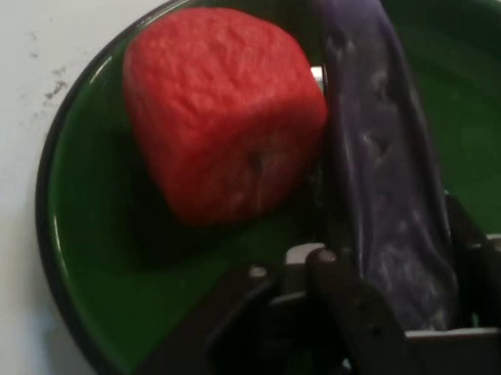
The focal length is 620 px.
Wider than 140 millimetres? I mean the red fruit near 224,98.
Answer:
nope
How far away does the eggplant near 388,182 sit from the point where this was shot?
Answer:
168 millimetres
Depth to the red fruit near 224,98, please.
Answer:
189 millimetres
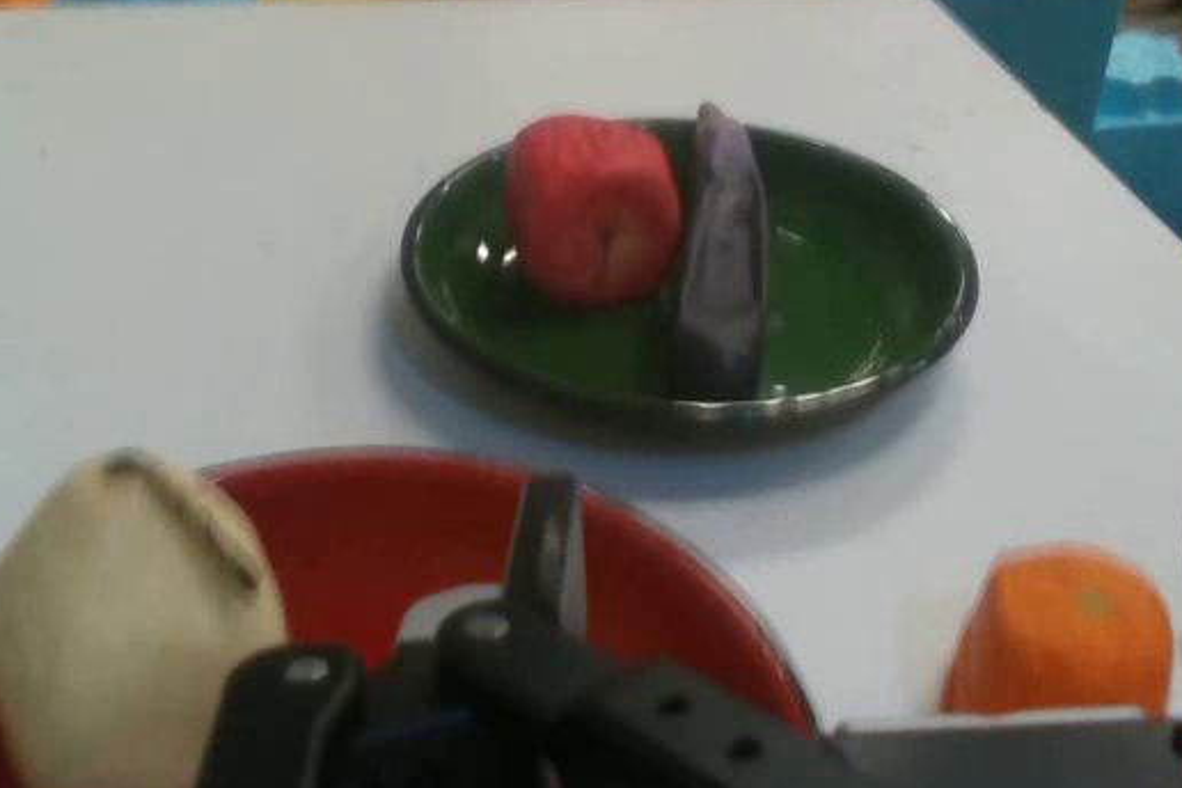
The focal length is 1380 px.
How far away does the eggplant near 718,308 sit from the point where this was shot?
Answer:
490 millimetres
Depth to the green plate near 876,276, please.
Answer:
568 millimetres
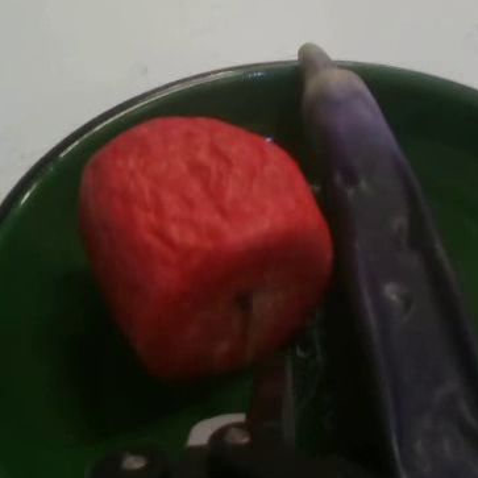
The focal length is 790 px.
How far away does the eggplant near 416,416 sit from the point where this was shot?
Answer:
201 millimetres
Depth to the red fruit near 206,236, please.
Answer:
203 millimetres
